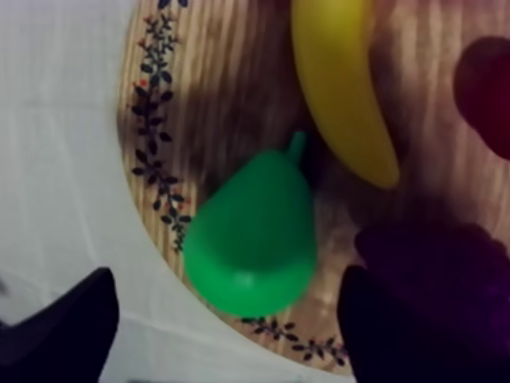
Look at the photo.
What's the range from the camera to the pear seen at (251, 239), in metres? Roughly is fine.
approximately 0.17 m
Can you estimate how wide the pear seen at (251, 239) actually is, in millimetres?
approximately 63 mm
